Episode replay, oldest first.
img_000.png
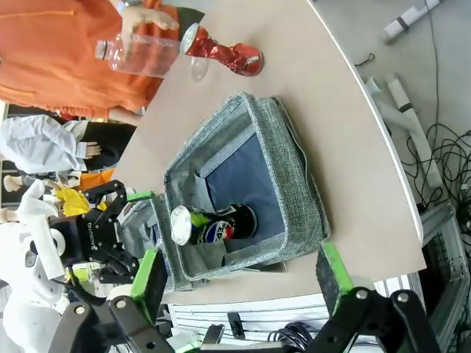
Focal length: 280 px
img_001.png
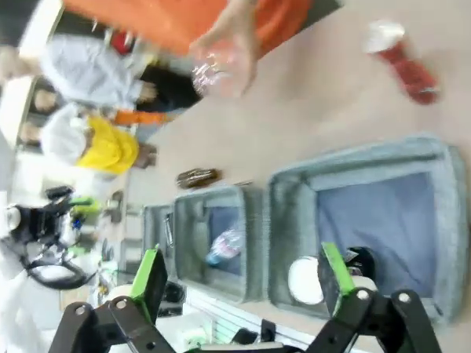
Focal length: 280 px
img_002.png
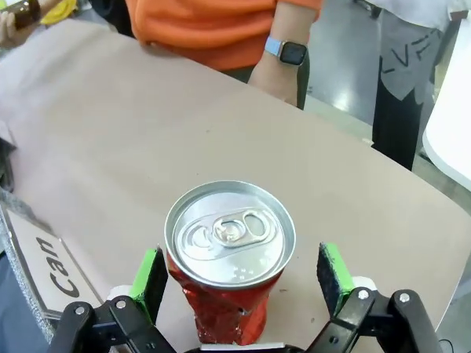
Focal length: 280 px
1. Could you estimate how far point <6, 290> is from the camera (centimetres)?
21
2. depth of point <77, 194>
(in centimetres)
28
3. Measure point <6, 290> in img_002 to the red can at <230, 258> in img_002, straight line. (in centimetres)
27
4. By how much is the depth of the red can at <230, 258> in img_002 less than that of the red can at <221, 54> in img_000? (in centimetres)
30
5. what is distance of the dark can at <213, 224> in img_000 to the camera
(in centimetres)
42
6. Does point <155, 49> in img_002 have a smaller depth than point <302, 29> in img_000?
no
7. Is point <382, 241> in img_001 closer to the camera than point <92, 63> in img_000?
yes
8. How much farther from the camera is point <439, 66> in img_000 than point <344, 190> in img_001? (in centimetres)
47
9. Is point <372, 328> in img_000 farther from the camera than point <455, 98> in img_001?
no
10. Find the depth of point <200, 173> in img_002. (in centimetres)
28
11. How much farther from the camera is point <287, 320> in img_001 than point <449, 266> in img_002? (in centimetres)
29
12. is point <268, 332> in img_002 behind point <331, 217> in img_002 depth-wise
no
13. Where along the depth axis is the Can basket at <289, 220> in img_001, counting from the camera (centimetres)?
47
